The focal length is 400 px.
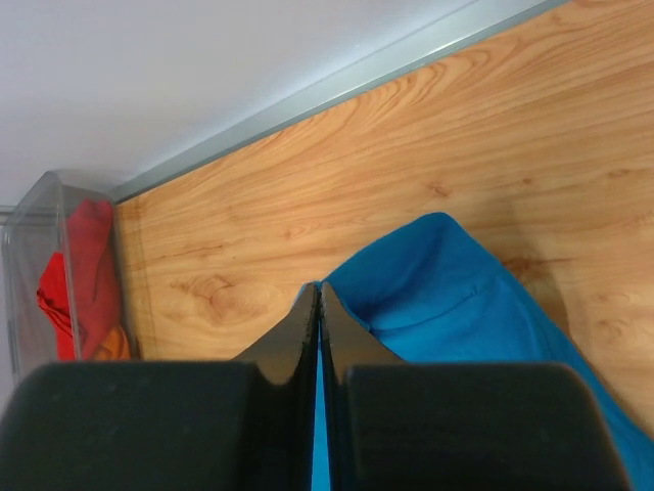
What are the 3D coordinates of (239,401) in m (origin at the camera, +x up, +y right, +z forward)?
(-0.013, -0.007, 0.033)

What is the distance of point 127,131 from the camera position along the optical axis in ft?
1.35

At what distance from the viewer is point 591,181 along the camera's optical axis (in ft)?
0.70

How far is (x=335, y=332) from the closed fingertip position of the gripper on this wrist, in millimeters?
51

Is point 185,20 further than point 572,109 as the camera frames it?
Yes

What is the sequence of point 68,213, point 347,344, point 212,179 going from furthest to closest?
point 68,213 → point 212,179 → point 347,344

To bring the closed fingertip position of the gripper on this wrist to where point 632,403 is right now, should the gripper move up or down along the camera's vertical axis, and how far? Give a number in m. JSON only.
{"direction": "down", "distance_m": 0.063}

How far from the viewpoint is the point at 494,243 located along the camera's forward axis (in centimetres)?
24.8

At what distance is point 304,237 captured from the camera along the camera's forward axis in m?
0.35

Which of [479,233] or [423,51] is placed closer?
[479,233]

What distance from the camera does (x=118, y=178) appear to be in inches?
22.34

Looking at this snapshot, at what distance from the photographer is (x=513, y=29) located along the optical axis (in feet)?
0.79

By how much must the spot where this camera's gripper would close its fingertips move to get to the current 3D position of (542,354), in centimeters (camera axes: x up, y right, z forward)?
(-4.1, 12.4, 7.0)

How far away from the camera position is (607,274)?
210mm

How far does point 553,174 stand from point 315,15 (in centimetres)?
18.0

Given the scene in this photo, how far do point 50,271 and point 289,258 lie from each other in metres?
0.44

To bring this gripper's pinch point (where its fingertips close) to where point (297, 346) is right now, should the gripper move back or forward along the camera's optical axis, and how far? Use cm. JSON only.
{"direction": "back", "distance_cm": 6.0}

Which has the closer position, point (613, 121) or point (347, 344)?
point (347, 344)

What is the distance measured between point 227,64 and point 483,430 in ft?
1.08

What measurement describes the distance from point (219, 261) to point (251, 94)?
18.0 cm

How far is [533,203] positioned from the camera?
23.3 cm

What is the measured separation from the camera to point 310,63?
316 millimetres

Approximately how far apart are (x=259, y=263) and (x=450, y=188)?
0.666ft

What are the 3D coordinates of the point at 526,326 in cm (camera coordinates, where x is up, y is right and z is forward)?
(-4.8, 11.7, 22.5)

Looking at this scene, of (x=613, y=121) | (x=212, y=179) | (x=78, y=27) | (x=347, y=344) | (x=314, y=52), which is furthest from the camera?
(x=212, y=179)

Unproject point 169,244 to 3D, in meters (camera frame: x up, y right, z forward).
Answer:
(-0.002, -0.197, 0.506)

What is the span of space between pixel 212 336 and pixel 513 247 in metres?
0.33
